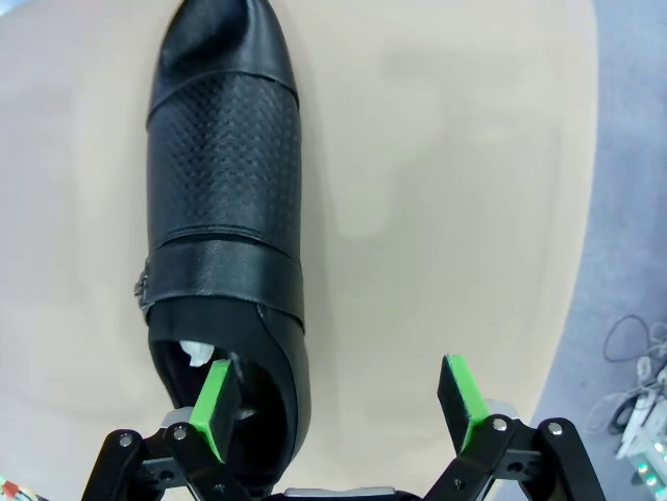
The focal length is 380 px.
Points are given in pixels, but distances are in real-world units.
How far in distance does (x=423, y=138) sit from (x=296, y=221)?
0.301 feet

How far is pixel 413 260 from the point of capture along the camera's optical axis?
0.224m

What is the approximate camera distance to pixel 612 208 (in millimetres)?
1096

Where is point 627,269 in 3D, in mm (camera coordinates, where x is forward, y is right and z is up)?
(1168, 1155, -44)

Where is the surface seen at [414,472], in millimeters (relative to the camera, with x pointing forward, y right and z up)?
(291, 71, -187)

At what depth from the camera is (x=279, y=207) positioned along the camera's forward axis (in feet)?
0.500

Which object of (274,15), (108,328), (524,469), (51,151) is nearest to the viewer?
(524,469)

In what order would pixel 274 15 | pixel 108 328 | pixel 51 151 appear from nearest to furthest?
pixel 274 15
pixel 51 151
pixel 108 328

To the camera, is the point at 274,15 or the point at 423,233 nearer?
the point at 274,15

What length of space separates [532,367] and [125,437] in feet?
0.879

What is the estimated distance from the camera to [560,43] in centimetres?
17.5

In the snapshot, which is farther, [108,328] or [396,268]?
[108,328]

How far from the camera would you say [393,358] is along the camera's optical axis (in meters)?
0.248

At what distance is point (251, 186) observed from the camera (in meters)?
0.144

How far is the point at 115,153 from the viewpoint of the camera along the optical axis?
0.203 m

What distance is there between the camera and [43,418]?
291mm

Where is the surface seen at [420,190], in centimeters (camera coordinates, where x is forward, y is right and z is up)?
(21.0, 4.9, 3.9)

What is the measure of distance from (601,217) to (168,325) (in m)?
1.424

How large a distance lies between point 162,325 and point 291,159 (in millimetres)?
88

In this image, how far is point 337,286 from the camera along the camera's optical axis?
230 mm

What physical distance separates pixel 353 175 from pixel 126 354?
0.212 meters

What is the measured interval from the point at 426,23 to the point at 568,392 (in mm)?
1696

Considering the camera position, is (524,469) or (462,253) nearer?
(524,469)
